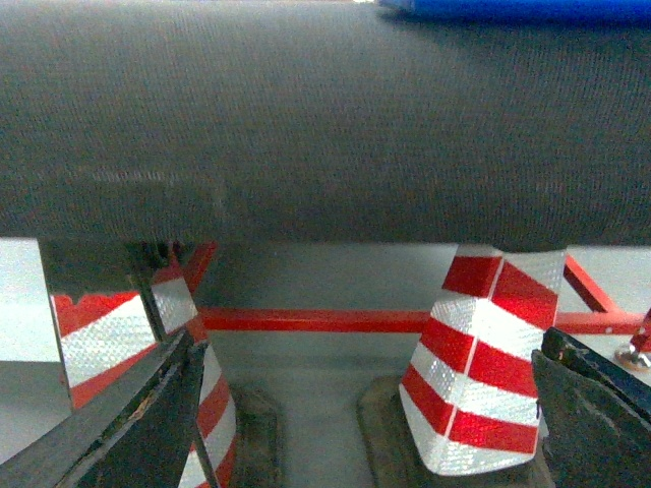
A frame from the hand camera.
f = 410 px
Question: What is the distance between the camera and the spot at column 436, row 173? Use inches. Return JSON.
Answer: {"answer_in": 5.3}

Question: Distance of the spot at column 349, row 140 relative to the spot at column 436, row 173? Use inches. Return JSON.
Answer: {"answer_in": 1.2}

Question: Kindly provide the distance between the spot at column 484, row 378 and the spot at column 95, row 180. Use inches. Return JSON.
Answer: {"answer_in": 23.5}

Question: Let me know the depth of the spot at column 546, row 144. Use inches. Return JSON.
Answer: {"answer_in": 5.2}

